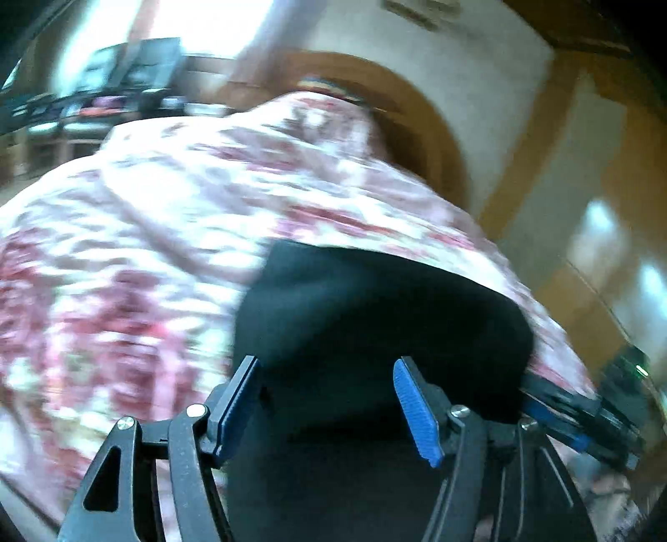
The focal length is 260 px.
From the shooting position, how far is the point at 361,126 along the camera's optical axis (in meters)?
1.209

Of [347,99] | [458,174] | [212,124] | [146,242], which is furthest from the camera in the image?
[458,174]

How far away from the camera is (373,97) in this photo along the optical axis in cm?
135.6

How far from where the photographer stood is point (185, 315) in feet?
0.612

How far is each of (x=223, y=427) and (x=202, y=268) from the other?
21.3 cm

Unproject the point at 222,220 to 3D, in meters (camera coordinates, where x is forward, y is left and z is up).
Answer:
(0.316, 0.141, 0.095)

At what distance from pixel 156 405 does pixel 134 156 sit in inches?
14.73

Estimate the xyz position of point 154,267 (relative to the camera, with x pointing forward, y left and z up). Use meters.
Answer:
(0.199, 0.161, 0.022)

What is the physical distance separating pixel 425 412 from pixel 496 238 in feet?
7.234

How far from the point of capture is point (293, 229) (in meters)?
0.379

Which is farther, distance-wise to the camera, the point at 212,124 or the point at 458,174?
the point at 458,174

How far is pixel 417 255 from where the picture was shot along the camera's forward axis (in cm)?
47.8

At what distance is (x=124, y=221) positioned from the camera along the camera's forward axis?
207 millimetres

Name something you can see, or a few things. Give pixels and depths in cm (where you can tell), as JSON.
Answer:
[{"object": "pink floral bedspread", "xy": [146, 217], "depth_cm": 22.5}, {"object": "black pants", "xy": [375, 316]}]

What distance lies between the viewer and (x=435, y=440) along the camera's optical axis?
0.064 m

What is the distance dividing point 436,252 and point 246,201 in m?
0.398

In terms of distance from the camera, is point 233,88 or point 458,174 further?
point 458,174

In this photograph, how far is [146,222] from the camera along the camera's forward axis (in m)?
0.224
